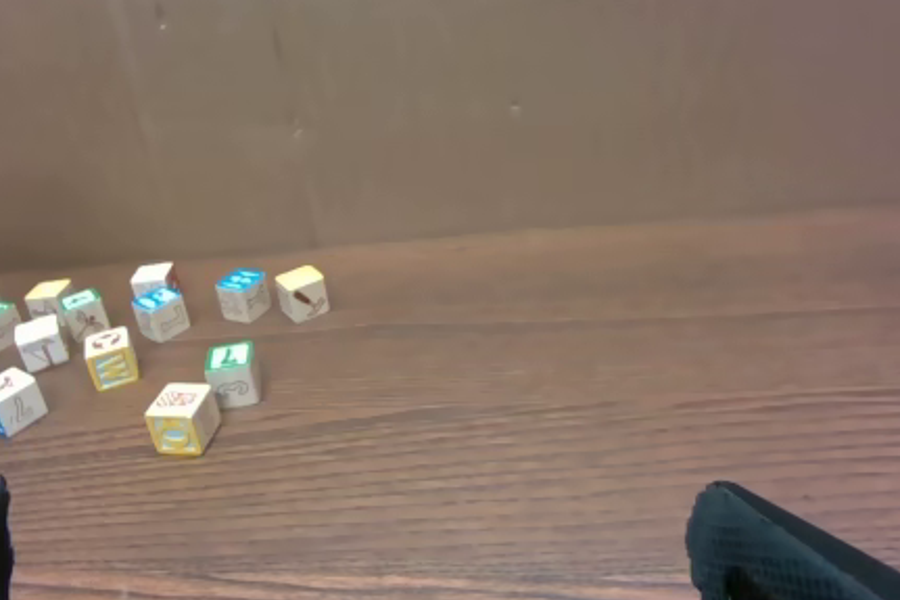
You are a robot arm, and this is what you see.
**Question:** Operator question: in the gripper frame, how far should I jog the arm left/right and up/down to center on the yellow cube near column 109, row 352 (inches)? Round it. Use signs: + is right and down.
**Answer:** [-7, 7]

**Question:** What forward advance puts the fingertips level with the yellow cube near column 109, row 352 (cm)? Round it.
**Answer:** 33

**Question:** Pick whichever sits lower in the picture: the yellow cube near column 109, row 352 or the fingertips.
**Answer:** the fingertips

